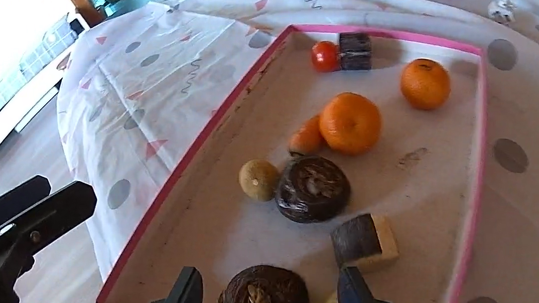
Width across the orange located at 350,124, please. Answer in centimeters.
The real width of the orange located at 350,124 is roughly 4.1 cm.
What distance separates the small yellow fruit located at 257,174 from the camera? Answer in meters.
The small yellow fruit located at 257,174 is at a depth of 0.198 m.
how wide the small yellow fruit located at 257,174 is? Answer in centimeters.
Measured across, the small yellow fruit located at 257,174 comes to 2.6 cm.
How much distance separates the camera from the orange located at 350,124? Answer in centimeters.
The orange located at 350,124 appears at a camera distance of 18.8 cm.
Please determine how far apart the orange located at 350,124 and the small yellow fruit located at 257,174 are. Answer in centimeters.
The real-world distance between the orange located at 350,124 and the small yellow fruit located at 257,174 is approximately 6.7 cm.
